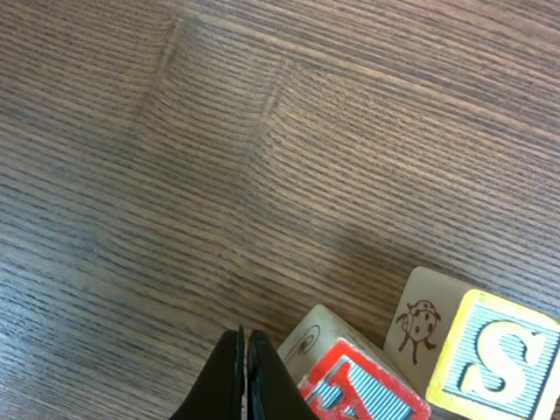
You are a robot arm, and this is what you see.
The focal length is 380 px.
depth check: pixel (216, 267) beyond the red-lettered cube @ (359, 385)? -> Yes.
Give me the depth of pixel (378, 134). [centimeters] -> 12.1 cm.
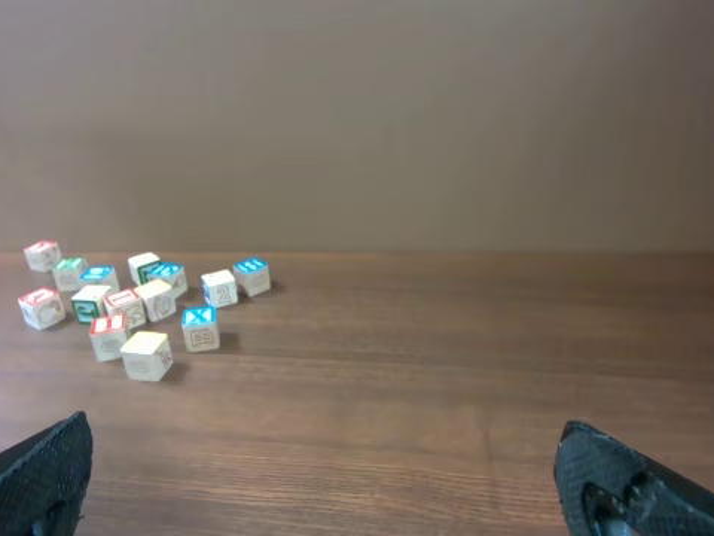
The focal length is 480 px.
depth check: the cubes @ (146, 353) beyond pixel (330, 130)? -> No.
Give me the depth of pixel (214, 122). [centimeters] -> 56.9 cm.
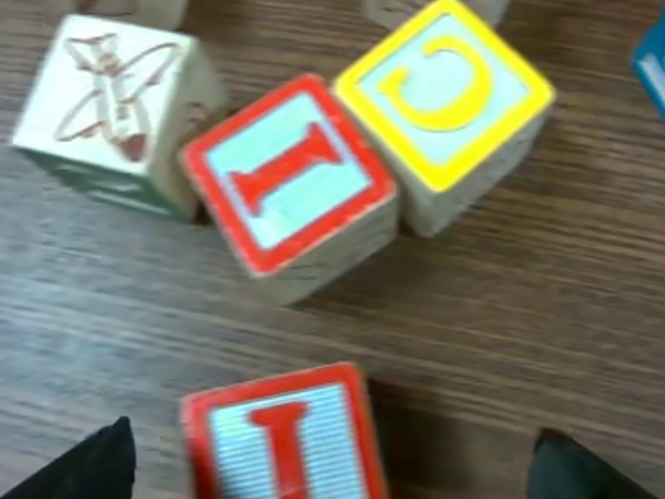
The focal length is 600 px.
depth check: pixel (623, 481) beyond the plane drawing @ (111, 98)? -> No.
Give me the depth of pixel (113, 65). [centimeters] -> 11.4 cm.
